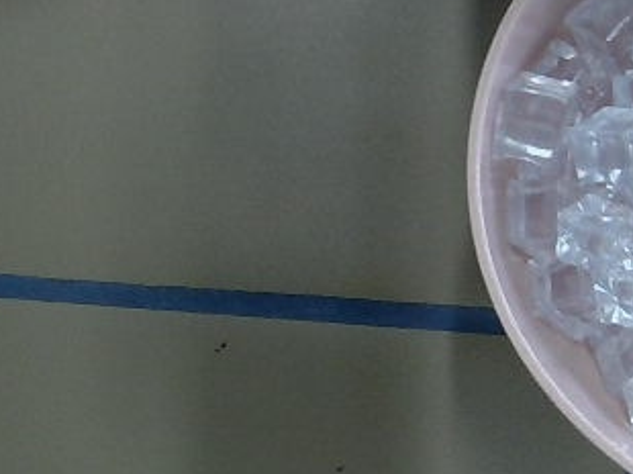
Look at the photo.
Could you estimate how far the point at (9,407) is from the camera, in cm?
38.6
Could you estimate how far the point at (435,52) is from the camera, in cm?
37.3
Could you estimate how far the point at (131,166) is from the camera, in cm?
38.5
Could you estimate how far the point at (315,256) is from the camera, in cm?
37.5
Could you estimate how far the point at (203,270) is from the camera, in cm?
38.0
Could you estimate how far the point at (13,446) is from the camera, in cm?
38.5
